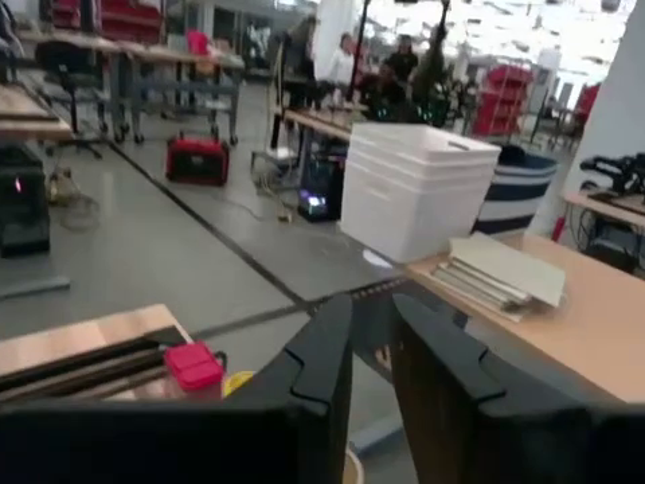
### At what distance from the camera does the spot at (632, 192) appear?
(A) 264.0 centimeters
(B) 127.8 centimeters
(A) 264.0 centimeters

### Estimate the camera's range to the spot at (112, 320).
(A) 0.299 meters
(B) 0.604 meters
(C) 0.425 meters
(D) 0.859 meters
(D) 0.859 meters

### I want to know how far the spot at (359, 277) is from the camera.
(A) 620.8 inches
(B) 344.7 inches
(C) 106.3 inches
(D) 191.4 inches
(C) 106.3 inches

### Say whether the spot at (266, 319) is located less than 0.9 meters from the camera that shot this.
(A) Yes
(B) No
(B) No

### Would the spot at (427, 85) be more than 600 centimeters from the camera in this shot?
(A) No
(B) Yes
(A) No

